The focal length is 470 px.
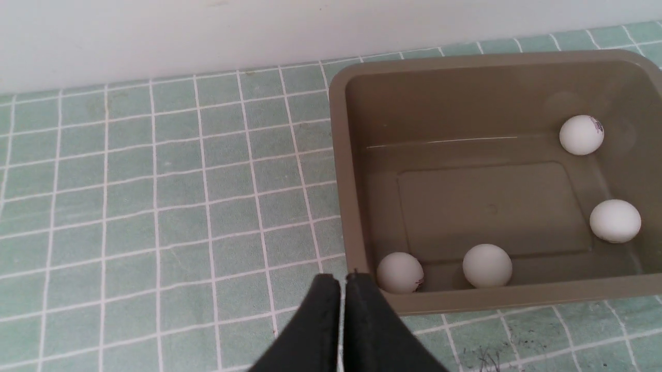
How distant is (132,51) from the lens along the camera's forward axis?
0.487 meters

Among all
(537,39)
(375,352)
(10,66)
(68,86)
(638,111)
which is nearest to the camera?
(375,352)

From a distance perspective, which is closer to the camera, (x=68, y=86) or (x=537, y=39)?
(x=68, y=86)

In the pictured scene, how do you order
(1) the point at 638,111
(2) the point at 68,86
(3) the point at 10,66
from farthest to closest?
(2) the point at 68,86, (3) the point at 10,66, (1) the point at 638,111

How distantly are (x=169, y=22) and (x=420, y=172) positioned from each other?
0.953 feet

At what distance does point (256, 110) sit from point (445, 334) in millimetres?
294

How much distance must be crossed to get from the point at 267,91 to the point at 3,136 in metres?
0.271

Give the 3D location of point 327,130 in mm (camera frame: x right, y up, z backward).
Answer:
(-6, 65, -493)

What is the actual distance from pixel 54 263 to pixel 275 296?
0.649 feet

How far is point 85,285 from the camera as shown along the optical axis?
15.93 inches

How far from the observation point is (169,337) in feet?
1.260

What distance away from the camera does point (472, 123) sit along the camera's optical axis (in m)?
0.475

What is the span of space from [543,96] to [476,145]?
0.077 metres

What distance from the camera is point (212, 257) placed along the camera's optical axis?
42.0cm

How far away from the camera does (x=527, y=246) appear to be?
0.429 meters

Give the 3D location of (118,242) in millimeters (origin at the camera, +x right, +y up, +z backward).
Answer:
(-195, -46, -425)

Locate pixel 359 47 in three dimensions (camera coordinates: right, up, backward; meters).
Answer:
(0.030, 0.167, -0.538)

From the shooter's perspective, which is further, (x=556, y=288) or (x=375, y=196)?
(x=375, y=196)

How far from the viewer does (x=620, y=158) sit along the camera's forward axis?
449 mm

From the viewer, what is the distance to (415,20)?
523mm

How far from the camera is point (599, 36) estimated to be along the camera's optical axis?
0.576 meters

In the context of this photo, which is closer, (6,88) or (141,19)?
(141,19)

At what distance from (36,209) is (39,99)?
0.444 feet
